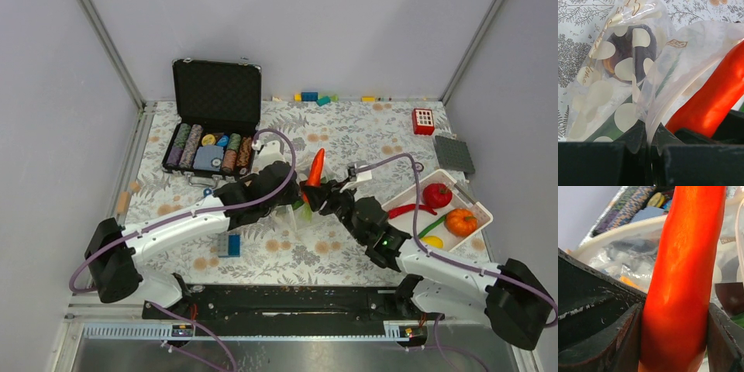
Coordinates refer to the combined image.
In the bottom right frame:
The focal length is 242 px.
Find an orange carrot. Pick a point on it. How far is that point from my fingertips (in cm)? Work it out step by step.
Where the fingertips would meet: pixel (673, 309), depth ≈ 14.9 cm
Orange carrot: pixel (687, 254), depth ≈ 11.1 cm
Ahead = object depth − fingertip depth = 11.1 − 14.9 = -3.8 cm
Right of the fingertips ≈ 0.7 cm
Down from the fingertips ≈ -3.0 cm
Distance = √(ahead² + right² + down²) = √((-3.8)² + 0.7² + (-3.0)²) = 4.9 cm
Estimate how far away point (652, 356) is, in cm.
12.4
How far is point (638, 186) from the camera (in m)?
0.619
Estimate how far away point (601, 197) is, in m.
0.816
